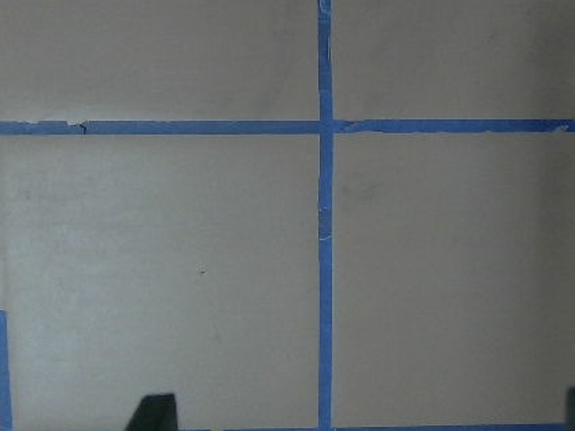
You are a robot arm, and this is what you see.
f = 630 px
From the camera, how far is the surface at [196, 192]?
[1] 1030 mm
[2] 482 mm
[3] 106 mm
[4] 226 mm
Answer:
2
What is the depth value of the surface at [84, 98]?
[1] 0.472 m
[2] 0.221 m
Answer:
1
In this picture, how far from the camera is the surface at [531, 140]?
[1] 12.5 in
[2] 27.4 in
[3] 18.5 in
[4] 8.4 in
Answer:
3
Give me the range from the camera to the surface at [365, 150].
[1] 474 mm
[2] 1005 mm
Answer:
1
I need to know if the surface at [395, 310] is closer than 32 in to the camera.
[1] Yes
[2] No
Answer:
1
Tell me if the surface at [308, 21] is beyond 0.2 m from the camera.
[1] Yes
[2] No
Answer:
1
